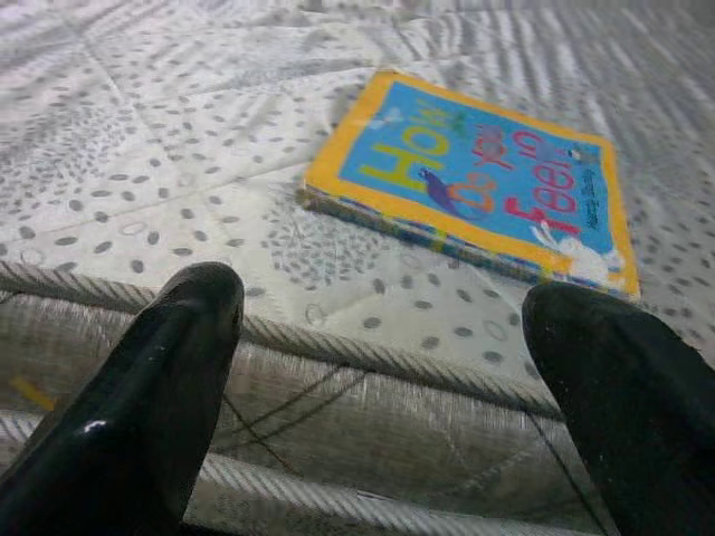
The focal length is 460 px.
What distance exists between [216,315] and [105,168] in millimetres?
199

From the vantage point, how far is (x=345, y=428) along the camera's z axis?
18.7cm

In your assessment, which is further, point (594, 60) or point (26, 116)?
point (594, 60)

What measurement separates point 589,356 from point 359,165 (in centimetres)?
20.6

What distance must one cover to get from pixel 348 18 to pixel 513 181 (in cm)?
27.7

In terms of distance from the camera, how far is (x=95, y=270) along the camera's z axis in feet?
0.637

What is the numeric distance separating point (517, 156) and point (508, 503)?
0.696 ft

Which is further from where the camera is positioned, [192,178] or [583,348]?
[192,178]

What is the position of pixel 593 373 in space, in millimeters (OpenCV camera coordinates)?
(39, 17, 75)

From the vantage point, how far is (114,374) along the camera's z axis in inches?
2.40

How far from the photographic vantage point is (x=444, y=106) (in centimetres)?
33.4

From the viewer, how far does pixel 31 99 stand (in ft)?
0.881

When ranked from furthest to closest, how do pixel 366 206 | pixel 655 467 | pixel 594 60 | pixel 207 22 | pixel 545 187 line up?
pixel 594 60 → pixel 207 22 → pixel 545 187 → pixel 366 206 → pixel 655 467

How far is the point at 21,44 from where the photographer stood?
31.0 cm

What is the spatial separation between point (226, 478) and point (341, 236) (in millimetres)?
126

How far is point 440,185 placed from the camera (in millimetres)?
267

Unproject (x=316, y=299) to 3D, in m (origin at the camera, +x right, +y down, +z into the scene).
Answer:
(-0.020, 0.014, 0.204)

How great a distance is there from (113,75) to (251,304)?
0.216m

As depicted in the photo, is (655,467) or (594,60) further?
(594,60)

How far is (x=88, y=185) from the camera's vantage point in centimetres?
22.8

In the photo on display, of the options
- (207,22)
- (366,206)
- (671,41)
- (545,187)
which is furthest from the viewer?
(671,41)

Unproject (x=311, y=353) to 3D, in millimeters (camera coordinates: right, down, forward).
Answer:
(-21, 35, 188)

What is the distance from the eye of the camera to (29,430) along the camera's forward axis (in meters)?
0.202
